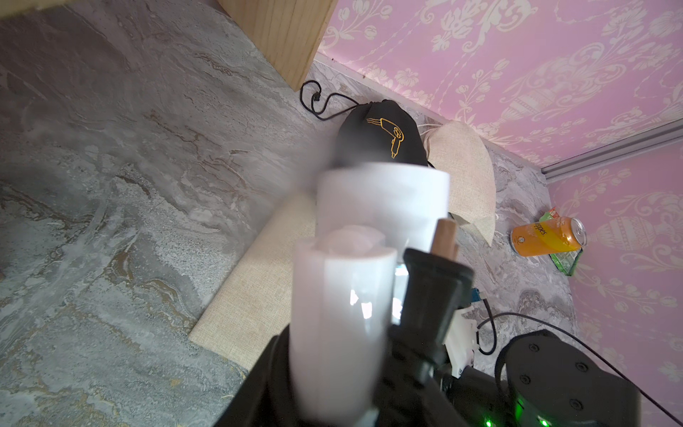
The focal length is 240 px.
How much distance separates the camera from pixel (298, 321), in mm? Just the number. 66
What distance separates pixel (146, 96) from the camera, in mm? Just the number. 295
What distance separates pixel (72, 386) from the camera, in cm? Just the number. 21.0
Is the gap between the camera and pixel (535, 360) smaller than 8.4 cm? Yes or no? No.
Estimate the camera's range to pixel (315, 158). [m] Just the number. 0.381
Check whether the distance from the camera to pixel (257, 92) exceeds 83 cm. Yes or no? No.
